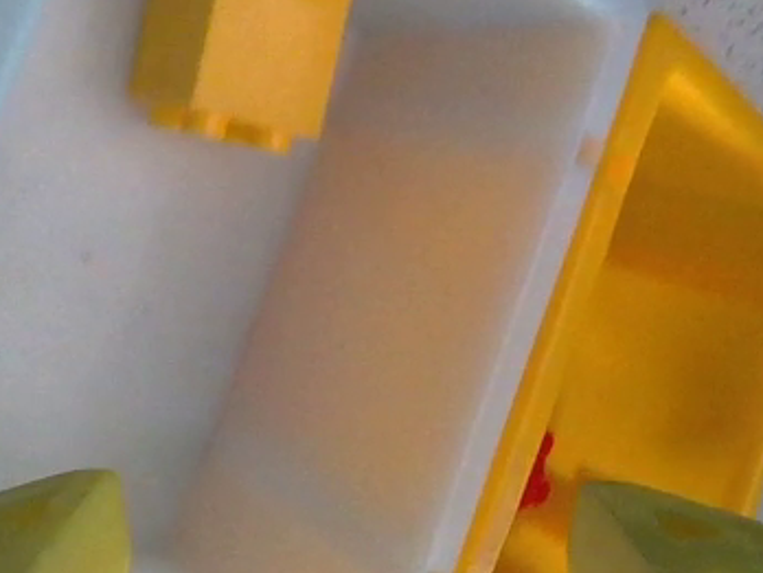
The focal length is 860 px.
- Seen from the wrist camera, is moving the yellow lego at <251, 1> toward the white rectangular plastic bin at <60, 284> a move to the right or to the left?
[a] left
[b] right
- a
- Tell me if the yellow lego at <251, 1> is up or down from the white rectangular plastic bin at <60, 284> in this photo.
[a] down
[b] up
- b
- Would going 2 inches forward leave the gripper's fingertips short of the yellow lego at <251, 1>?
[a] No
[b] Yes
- b
